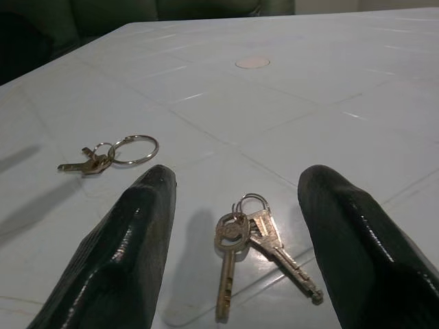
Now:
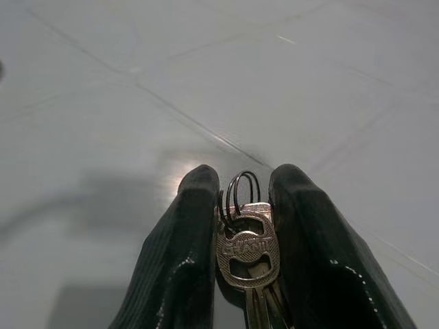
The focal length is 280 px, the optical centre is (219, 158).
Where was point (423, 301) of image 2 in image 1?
out of view
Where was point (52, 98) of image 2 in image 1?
[190, 164]
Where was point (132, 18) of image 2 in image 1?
[235, 112]
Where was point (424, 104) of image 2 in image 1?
out of view
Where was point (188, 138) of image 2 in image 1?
[276, 189]
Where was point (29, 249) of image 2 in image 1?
[187, 246]
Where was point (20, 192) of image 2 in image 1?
[180, 216]
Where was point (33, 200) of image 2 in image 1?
[187, 221]
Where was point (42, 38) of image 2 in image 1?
[181, 129]
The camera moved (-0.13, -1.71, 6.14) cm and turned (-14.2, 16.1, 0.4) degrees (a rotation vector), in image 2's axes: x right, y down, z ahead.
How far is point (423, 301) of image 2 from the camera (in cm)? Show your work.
Same point in image 1: out of view, so can't triangulate
Depth by eye ≈ 8.6 cm
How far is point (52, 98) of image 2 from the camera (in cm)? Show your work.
Same point in image 1: (190, 164)
Lens distortion: small
With the camera's turn undone = (190, 164) rotated by (14.2, -16.1, -0.4) degrees = (103, 91)
Parallax in x = 103 - 52 = 51 px
Pixels from centre = 103 - 219 = -116 px
Depth = (focal length * move right - pixels from centre * move ahead) / parallax = (280 * (-0.13) - (-116) * 6.14) / 51 = (-36.4 - (-712.24)) / 51 = 675.84 / 51 = 13.3 cm
